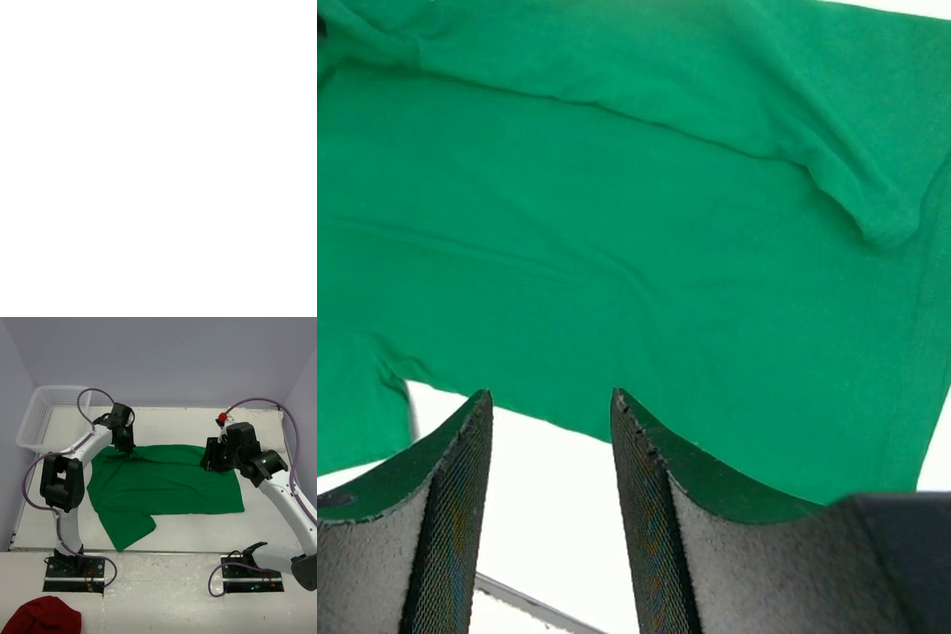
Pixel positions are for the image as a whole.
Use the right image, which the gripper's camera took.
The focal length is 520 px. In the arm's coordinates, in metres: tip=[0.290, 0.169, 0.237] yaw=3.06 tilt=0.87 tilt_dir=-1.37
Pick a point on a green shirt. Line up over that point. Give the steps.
Green shirt: pixel (586, 225)
Spot straight below the gripper: (657, 337)
Error right in the picture: about -0.050 m
Error up in the picture: about 0.078 m
Picture right, in the arm's axes = (cos(yaw), sin(yaw)) = (cos(3.06), sin(3.06)) = (-0.997, 0.082)
Picture up, in the arm's axes = (-sin(yaw), cos(yaw)) = (-0.082, -0.997)
Move = error right * picture right + error up * picture up = -0.050 * (-0.997, 0.082) + 0.078 * (-0.082, -0.997) = (0.043, -0.082) m
Goal = tip + move = (0.290, 0.169) + (0.043, -0.082) = (0.333, 0.087) m
Distance to move = sqrt(0.043^2 + (-0.082)^2) = 0.093 m
Lined up before the move (within 0.02 m)? 0.093 >= 0.02, so no
